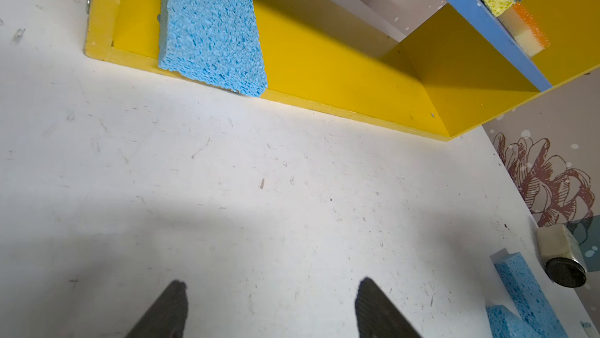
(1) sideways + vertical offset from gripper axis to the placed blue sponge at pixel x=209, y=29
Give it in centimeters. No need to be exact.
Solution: 4 cm to the left, 6 cm up
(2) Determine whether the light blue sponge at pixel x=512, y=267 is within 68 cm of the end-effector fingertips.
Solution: yes
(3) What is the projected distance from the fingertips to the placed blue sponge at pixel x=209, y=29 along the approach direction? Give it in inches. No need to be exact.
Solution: 6 in
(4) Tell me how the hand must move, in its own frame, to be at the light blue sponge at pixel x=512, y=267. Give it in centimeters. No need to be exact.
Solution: 31 cm to the right, 21 cm down, 17 cm forward
